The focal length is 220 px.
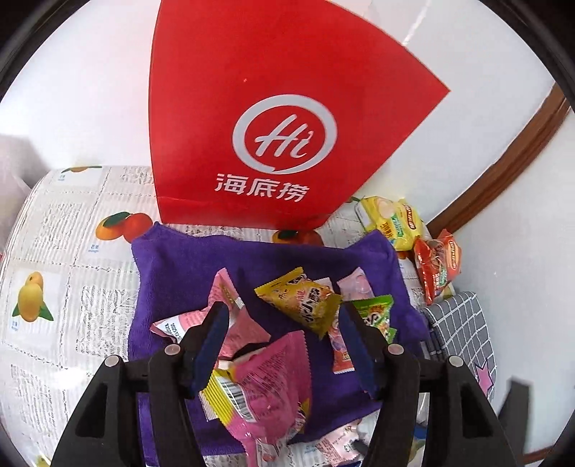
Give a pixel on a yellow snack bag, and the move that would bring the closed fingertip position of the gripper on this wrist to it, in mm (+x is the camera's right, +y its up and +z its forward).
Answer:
[395,218], offset (196, 89, 219)

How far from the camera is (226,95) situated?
0.119 m

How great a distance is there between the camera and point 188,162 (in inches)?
6.79

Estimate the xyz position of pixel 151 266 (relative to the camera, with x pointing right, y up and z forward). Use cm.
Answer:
(-12.7, -1.6, 18.4)

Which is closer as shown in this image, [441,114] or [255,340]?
[255,340]

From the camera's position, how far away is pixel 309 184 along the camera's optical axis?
220 millimetres

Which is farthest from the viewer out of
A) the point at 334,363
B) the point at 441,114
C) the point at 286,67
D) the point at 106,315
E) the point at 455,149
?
the point at 455,149

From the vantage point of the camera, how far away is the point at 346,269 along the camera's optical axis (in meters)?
0.291

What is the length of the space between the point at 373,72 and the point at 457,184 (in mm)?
511

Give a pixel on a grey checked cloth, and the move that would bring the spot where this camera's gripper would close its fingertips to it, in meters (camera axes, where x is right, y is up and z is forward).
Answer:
(463, 331), offset (0.373, -0.134, 0.192)

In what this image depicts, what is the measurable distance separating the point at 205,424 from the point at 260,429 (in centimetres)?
7.6

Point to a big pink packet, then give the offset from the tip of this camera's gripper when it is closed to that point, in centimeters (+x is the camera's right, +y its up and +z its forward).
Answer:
(265, 388), offset (-1.3, -6.3, 0.3)

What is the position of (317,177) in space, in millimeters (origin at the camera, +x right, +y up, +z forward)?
(33, 72, 212)

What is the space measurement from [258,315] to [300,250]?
0.091 m

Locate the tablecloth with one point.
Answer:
(72, 252)

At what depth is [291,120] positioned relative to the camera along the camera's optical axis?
0.146 metres

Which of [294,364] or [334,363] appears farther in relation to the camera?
[334,363]

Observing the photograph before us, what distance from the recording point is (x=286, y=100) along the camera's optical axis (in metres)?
0.129

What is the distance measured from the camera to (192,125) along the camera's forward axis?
0.137 m

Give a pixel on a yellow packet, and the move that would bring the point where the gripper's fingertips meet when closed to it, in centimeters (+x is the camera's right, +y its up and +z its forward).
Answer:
(301, 297), offset (1.8, -1.4, 8.8)

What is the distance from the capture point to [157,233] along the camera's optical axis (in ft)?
0.753

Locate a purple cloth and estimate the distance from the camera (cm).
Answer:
(180, 258), 20.8 cm

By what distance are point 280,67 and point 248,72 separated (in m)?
0.021
